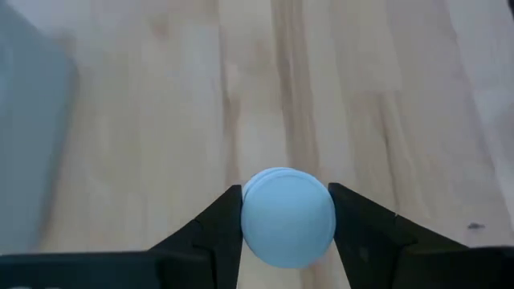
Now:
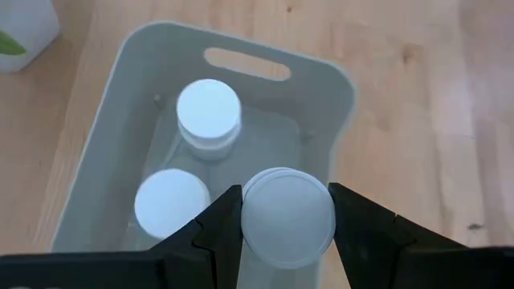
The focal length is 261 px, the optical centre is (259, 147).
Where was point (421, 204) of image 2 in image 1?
[188, 111]
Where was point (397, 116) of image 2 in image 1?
[167, 30]
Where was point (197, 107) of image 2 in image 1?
out of view
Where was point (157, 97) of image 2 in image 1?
out of view
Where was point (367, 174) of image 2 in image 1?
[130, 94]
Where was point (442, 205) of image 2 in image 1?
[214, 107]
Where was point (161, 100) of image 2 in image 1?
out of view
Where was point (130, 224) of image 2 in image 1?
out of view
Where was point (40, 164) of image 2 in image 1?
out of view
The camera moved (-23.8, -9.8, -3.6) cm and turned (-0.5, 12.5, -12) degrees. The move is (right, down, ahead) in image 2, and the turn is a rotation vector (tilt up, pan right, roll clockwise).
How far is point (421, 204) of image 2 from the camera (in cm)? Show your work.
In image 1: (188, 111)
Lens distortion: small
With the camera's turn undone = (188, 111) rotated by (0.5, -12.5, 12) degrees = (133, 84)
Shift in x = 133 − 421 = -288 px
Pixels from centre = 133 − 259 = -126 px
Depth = (focal length × move right − pixels from centre × move ahead) ÷ shift = (261 × (-23.8) − (-126) × (-3.6)) ÷ (-288) = (-6211.8 − 453.6) ÷ (-288) = -6665.4 ÷ (-288) = 23.1 cm
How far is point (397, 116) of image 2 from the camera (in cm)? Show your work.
In image 1: (167, 30)
Lens distortion: small
With the camera's turn undone = (167, 30) rotated by (0.5, -12.5, 12) degrees = (127, -9)
Shift in x = 127 − 397 = -270 px
Pixels from centre = 127 − 259 = -132 px
Depth = (focal length × move right − pixels from centre × move ahead) ÷ shift = (261 × (-23.8) − (-132) × (-3.6)) ÷ (-270) = (-6211.8 − 475.2) ÷ (-270) = -6687 ÷ (-270) = 24.8 cm
